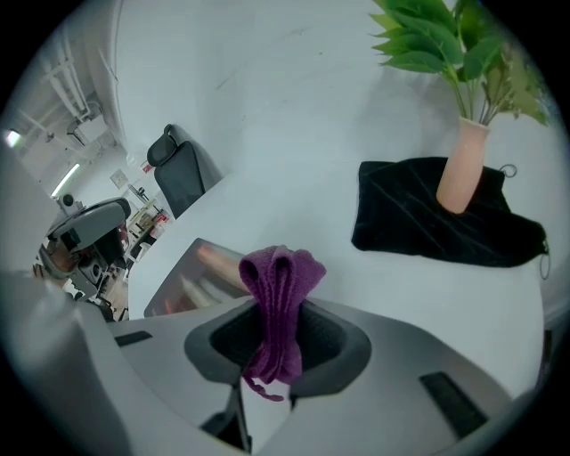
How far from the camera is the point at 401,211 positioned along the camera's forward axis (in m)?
0.155

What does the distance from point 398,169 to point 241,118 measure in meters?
0.444

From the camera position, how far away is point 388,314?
9.6cm

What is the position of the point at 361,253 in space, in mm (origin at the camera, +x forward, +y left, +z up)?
(148, -93, -29)

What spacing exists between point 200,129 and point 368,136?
644mm

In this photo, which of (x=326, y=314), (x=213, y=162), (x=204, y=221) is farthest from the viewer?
(x=213, y=162)

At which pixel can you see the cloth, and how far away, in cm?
(274, 293), 8.5 cm

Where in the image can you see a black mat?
[419,222]

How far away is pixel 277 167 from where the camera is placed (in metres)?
0.410

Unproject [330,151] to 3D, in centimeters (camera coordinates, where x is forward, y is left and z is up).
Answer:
(30.4, -12.0, 19.7)

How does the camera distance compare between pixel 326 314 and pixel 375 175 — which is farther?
pixel 375 175

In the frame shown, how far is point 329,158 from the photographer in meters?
0.321

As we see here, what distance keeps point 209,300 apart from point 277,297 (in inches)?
5.23

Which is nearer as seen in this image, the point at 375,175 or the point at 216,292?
the point at 216,292

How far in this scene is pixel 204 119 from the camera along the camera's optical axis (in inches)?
16.07

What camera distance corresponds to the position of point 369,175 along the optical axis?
0.699 ft

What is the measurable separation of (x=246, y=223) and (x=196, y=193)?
25.77 inches

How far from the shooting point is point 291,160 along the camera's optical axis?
38.7cm

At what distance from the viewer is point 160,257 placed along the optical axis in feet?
0.937
